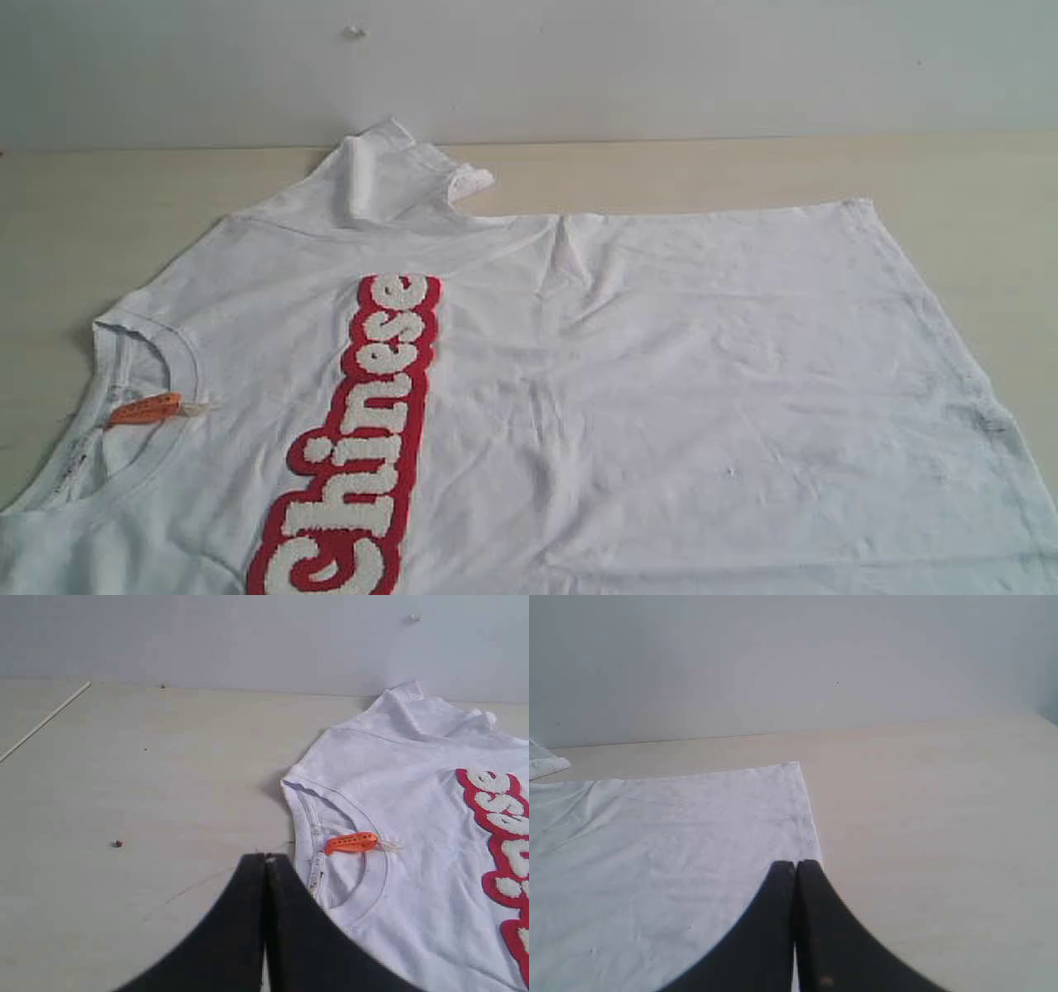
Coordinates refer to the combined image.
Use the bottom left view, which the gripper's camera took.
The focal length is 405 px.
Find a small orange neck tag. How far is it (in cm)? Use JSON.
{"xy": [351, 842], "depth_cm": 36.9}
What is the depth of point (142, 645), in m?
0.653
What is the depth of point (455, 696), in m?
0.660
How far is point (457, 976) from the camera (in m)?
0.277
